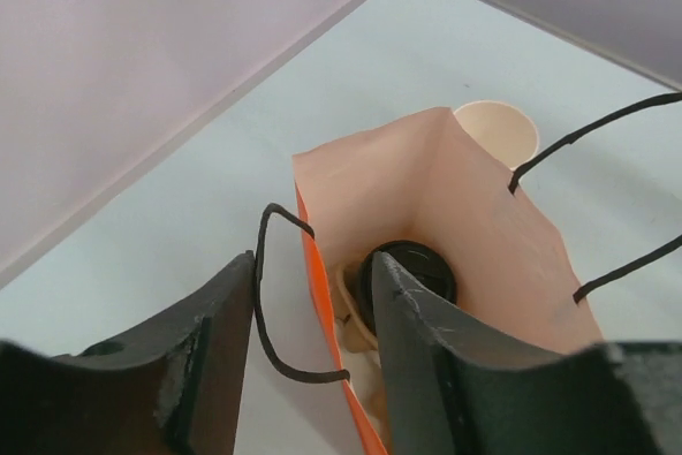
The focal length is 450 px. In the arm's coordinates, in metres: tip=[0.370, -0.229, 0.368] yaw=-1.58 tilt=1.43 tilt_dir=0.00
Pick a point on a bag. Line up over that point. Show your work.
Bag: at (409, 179)
Going straight down, the gripper lands at: (346, 410)
Gap right in the image ≈ 0.062 m
Gap up in the image ≈ 0.143 m
Image right, in the arm's axes = (cos(yaw), sin(yaw)) = (cos(-1.58), sin(-1.58)) = (-0.009, -1.000)
Image up, in the arm's axes = (-sin(yaw), cos(yaw)) = (1.000, -0.009)
Move = gap right × image right + gap up × image up = 0.062 × (-0.009, -1.000) + 0.143 × (1.000, -0.009) = (0.142, -0.063) m
Target = tip + move = (0.370, -0.229) + (0.142, -0.063) = (0.512, -0.292) m
Length of the move = √(0.142² + (-0.063)²) = 0.155 m
Lined up already (within 0.02 m)? 0.155 ≥ 0.02, so no
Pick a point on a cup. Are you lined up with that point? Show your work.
Cup: at (499, 126)
Going straight down, the gripper lands at: (346, 410)
Gap right in the image ≈ 0.176 m
Gap up in the image ≈ 0.257 m
Image right, in the arm's axes = (cos(yaw), sin(yaw)) = (cos(-1.58), sin(-1.58)) = (-0.009, -1.000)
Image up, in the arm's axes = (-sin(yaw), cos(yaw)) = (1.000, -0.009)
Move = gap right × image right + gap up × image up = 0.176 × (-0.009, -1.000) + 0.257 × (1.000, -0.009) = (0.255, -0.178) m
Target = tip + move = (0.370, -0.229) + (0.255, -0.178) = (0.625, -0.407) m
Length of the move = √(0.255² + (-0.178)²) = 0.311 m
Lined up (within 0.02 m)? 0.311 ≥ 0.02, so no
